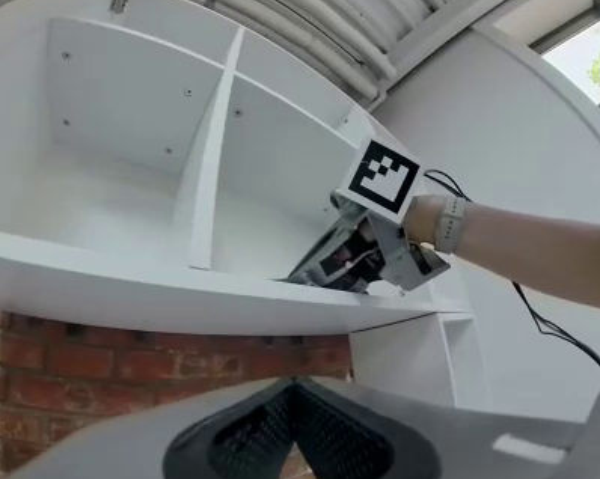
Which one's nearer, point (159, 404) or point (504, 244)? Answer in a sentence. -> From the camera's viewpoint, the closer of point (159, 404) and point (504, 244) is point (504, 244).
Given point (220, 180) and point (98, 327), return the one closer to the camera. Answer in a sentence. -> Measured from the camera, the closer of point (220, 180) and point (98, 327) is point (98, 327).
Determine whether point (323, 368) is located at a distance greater than 10 inches from the camera. -> Yep.
Looking at this photo, is point (153, 377) or point (462, 363) farther from where the picture was taken? Answer in a sentence. -> Of point (153, 377) and point (462, 363), the one sitting further away is point (462, 363).
Please estimate how far point (98, 327) lies from point (159, 404). Answer in a sentence. -> Measured in 3D, the distance from point (98, 327) to point (159, 404) is 6.5 inches.
